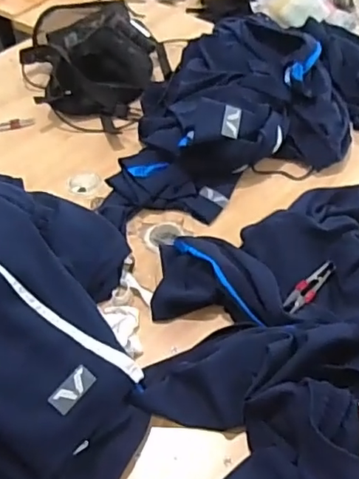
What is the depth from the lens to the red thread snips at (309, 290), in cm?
75.8
